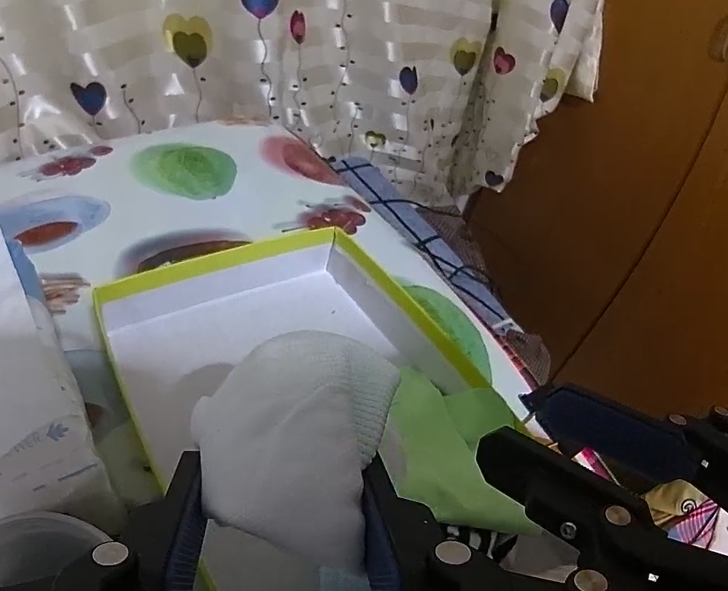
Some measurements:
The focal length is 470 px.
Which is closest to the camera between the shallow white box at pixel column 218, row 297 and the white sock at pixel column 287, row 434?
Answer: the white sock
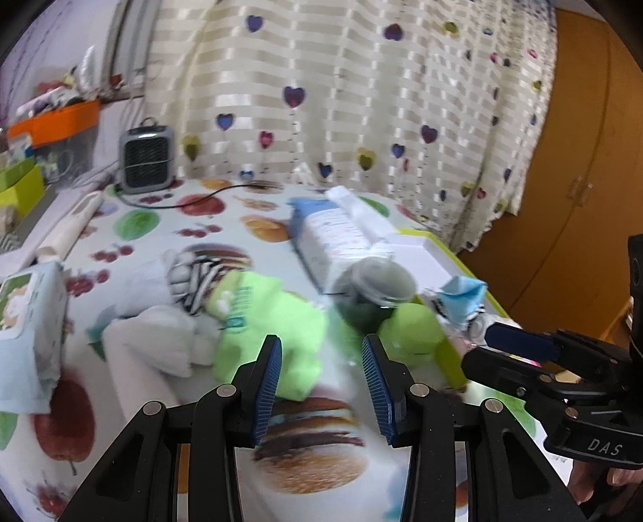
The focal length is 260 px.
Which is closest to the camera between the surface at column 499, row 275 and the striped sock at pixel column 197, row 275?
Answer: the striped sock at pixel column 197, row 275
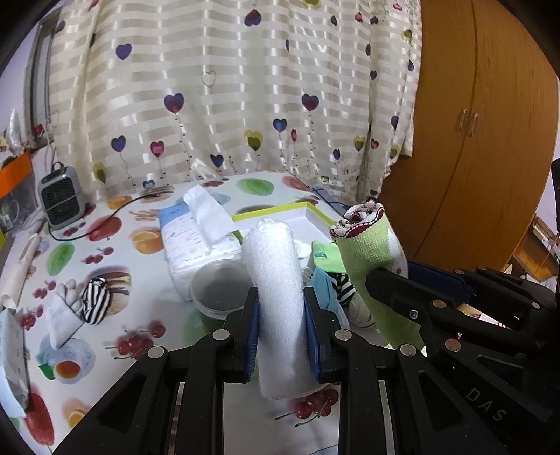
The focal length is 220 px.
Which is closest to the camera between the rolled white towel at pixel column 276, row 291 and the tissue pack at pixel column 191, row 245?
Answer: the rolled white towel
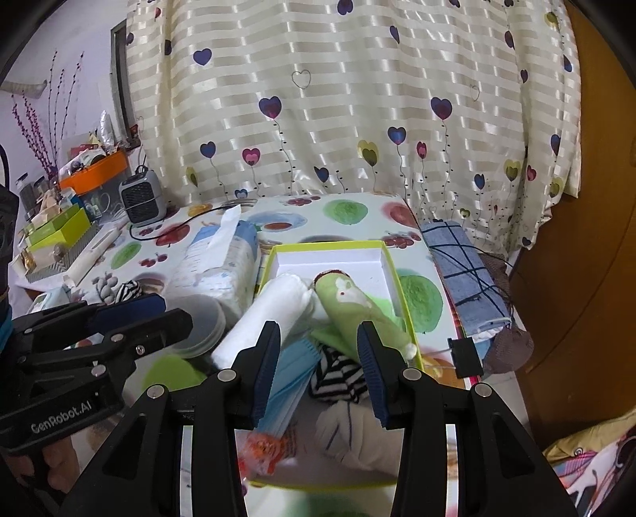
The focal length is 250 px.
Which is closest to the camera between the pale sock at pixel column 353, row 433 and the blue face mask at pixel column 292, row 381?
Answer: the pale sock
